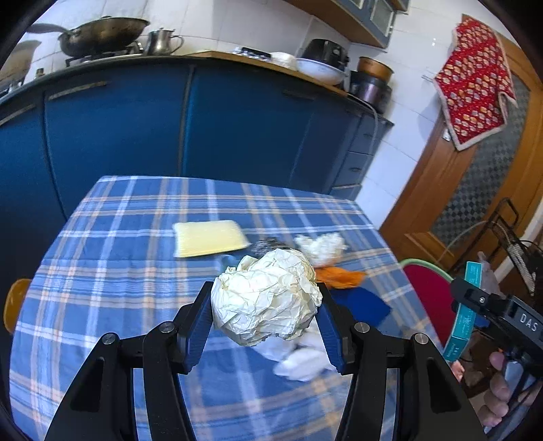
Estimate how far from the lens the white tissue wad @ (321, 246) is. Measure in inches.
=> 9.9 inches
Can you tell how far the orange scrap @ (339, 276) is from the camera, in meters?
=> 0.225 meters
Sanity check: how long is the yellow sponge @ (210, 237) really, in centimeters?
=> 8.8 centimeters
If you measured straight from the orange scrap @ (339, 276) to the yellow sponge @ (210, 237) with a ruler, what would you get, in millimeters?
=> 159 millimeters
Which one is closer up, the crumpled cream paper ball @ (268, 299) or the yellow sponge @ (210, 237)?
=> the crumpled cream paper ball
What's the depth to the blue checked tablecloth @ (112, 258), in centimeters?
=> 20.6 centimeters
